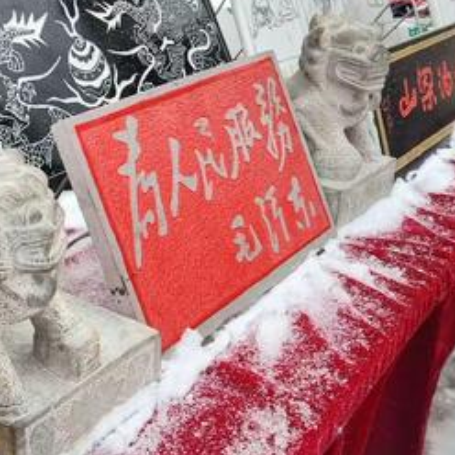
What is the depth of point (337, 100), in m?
1.30
